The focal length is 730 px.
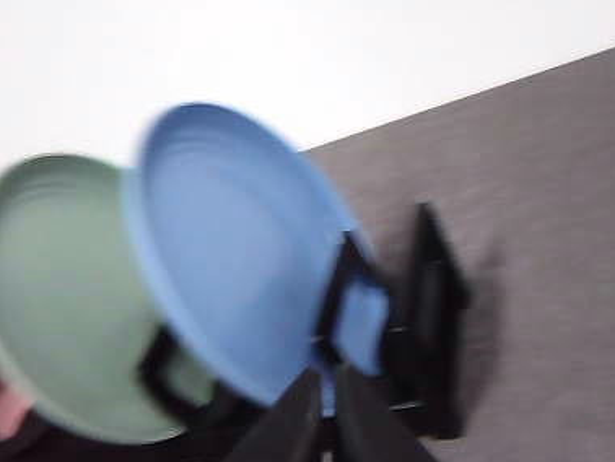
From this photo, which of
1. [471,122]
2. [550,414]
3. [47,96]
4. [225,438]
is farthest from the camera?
[47,96]

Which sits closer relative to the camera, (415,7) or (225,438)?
(225,438)

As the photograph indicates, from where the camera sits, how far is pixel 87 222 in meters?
0.49

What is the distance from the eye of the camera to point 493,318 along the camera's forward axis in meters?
0.45

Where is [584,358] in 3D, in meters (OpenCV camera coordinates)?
(0.148, 0.068, 0.391)

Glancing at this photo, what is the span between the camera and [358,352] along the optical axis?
420 millimetres

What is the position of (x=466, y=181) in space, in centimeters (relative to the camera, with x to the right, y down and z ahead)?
(13.1, -4.1, 60.2)

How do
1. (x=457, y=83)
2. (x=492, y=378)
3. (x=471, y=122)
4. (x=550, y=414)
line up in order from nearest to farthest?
(x=550, y=414), (x=492, y=378), (x=471, y=122), (x=457, y=83)

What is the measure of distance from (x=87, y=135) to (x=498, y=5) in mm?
495

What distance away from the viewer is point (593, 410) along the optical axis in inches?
14.25

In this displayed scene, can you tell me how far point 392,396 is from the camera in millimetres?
399

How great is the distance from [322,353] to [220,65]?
47.9 cm

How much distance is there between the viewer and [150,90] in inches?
32.63

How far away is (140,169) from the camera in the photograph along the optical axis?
0.39 m

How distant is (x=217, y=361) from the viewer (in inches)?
13.74

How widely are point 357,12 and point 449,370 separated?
432 millimetres

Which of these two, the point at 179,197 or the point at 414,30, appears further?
the point at 414,30

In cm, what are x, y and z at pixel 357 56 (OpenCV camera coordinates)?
(5.1, -18.0, 74.9)

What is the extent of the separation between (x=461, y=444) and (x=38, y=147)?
0.70 m

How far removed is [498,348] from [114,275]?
25.1cm

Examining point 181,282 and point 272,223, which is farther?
point 272,223

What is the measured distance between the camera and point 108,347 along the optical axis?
0.46 metres

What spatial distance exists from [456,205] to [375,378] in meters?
0.21
